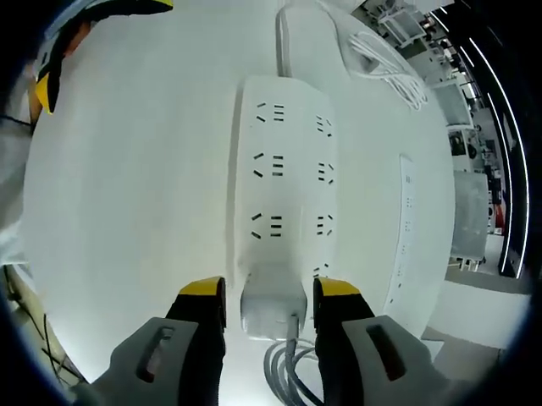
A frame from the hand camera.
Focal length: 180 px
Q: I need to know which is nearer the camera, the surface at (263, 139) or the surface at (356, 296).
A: surface at (356, 296)
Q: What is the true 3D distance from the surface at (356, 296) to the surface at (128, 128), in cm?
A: 21.3
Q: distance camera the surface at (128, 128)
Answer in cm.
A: 11.6
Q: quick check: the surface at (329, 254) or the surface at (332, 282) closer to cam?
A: surface at (332, 282)
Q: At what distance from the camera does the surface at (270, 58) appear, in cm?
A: 16.3
